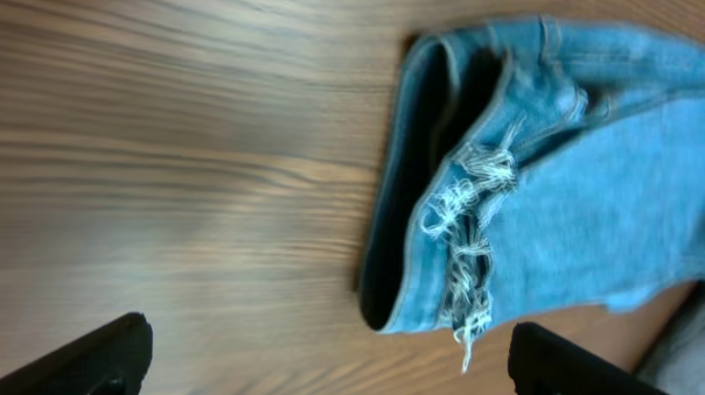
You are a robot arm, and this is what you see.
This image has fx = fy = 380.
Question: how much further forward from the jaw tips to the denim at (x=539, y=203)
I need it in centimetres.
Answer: 17.2 centimetres

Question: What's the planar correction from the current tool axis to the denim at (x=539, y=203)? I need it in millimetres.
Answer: 149 millimetres right, 49 millimetres down

